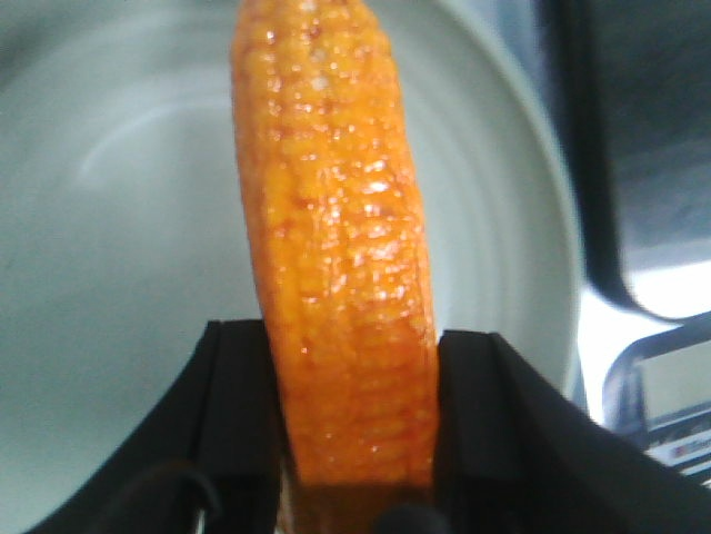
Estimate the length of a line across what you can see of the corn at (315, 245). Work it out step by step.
Actual size ≈ 3.1 cm
Endpoints: (252, 253), (424, 233)
Apparent size = √((424 - 252)² + (253 - 233)²) = 173 px
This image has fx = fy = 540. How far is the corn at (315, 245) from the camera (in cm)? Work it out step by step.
Distance = focal length × actual size / apparent size = 540 × 3.1 / 173 = 9.7 cm
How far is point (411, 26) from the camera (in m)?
0.15
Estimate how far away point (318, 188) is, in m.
0.09
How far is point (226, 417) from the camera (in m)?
0.09
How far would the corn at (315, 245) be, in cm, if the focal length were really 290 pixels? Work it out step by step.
Distance = focal length × actual size / apparent size = 290 × 3.1 / 173 = 5.2 cm
